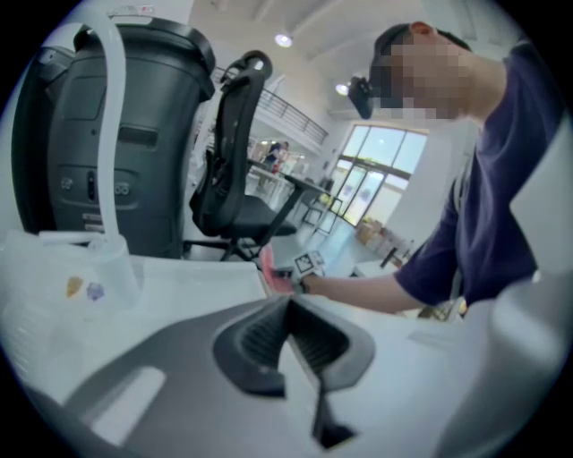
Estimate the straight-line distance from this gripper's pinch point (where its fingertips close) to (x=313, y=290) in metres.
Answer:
0.316

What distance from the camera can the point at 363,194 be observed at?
4318 mm

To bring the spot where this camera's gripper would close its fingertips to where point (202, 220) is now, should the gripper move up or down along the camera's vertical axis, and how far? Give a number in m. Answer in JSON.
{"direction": "up", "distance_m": 0.095}

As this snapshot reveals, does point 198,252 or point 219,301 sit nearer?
point 219,301

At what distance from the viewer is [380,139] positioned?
375.0cm

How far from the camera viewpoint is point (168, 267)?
203 millimetres

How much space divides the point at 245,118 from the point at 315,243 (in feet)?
6.585

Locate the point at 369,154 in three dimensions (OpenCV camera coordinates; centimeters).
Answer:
(298.0, -278.3, 412.7)

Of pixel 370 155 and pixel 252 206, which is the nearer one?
pixel 252 206

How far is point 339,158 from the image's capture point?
16.587 feet

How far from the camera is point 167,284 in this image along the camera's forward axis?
186 millimetres

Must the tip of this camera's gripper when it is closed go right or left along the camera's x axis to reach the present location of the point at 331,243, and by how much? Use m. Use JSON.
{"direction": "right", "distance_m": 0.826}

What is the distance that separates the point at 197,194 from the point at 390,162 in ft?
17.285

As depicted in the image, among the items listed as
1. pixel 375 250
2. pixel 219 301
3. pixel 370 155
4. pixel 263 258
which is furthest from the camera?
pixel 370 155

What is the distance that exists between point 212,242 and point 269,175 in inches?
28.59

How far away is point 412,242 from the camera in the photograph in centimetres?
283.9

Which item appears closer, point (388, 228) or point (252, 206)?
point (252, 206)

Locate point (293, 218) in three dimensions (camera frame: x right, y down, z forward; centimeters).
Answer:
(9.5, -21.2, 256.9)

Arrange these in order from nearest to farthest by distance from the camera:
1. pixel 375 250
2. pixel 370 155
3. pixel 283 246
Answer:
1. pixel 283 246
2. pixel 375 250
3. pixel 370 155

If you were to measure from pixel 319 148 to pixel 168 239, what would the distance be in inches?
257.55

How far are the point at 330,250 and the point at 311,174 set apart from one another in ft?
14.543

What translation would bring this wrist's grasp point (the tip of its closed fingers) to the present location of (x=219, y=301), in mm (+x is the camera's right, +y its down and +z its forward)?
(-135, 80, 107)

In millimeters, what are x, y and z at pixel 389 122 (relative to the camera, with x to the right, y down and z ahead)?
(3564, -3791, 3323)

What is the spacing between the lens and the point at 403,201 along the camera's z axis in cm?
313.5

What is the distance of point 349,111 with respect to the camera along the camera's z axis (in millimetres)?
4011

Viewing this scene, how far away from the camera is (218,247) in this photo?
85.4 cm

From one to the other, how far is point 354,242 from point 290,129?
4.866 m
